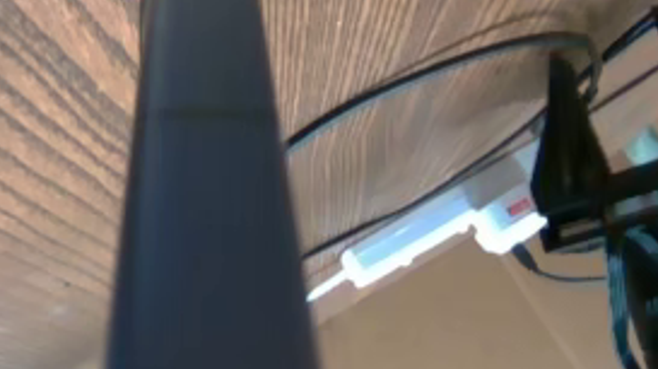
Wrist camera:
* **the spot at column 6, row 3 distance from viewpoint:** 0.154 metres
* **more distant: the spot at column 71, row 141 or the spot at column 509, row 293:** the spot at column 509, row 293
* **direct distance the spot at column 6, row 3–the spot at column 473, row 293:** 0.923 metres
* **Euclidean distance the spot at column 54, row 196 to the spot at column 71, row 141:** 0.033 metres
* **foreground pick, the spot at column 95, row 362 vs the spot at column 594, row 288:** the spot at column 95, row 362
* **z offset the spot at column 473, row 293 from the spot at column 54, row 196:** 0.784 metres
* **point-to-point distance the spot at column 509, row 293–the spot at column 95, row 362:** 0.659 metres
